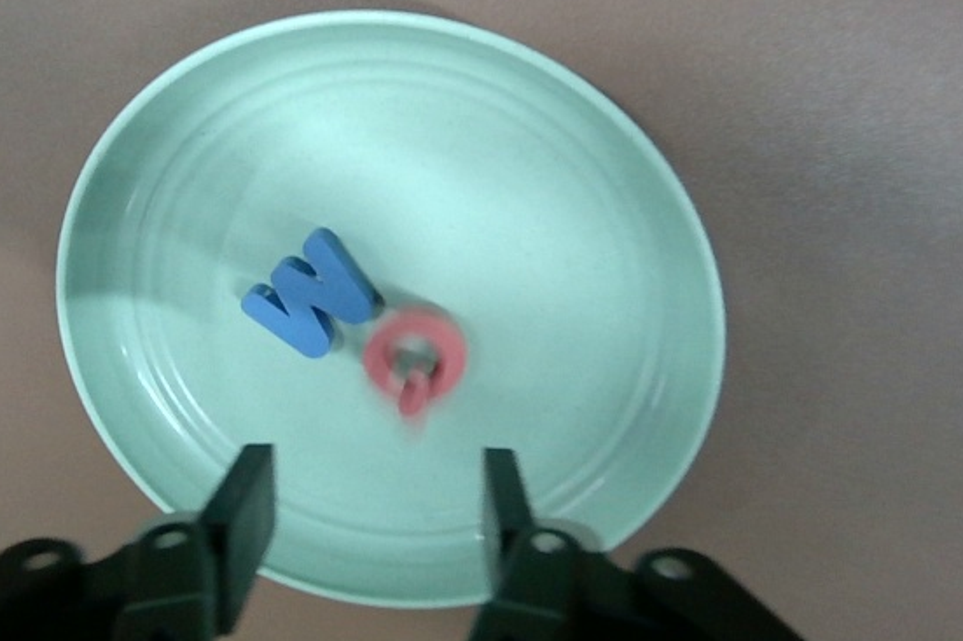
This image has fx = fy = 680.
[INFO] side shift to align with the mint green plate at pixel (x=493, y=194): right by 0.033 metres
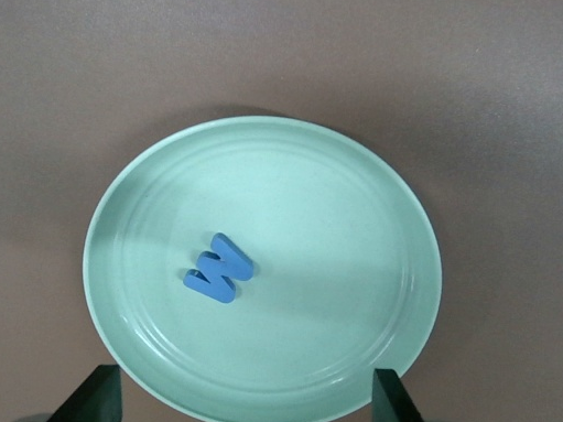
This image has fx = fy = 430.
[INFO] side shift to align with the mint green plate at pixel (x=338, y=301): right by 0.050 metres
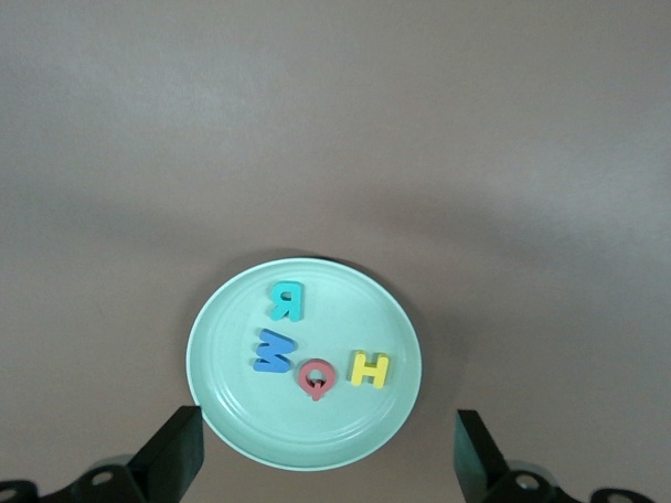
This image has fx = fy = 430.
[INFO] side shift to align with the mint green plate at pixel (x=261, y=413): left by 0.079 metres
